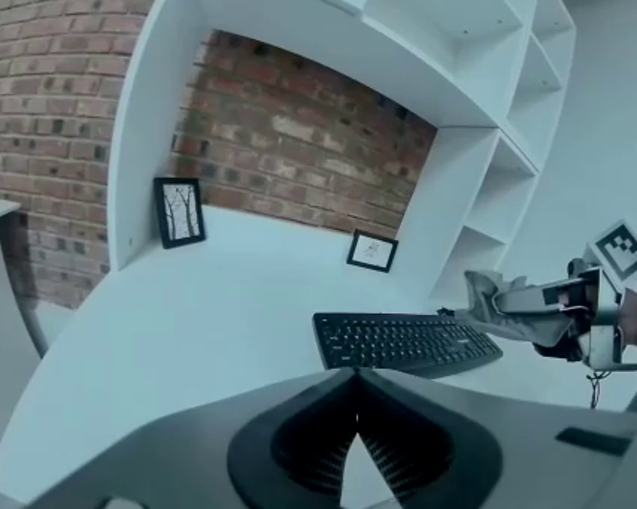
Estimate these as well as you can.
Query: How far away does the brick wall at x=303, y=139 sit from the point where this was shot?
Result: 619 mm
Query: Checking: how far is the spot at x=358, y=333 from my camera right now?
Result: 359 mm
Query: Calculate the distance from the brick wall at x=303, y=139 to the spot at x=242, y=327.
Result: 535 mm
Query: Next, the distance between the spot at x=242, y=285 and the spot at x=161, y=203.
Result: 263 mm
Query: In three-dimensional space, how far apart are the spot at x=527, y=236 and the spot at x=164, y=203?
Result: 1076 mm
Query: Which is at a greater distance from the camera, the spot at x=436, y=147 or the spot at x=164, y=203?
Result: the spot at x=436, y=147
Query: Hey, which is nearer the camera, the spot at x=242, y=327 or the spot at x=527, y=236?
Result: the spot at x=242, y=327
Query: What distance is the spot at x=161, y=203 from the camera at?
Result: 451 mm
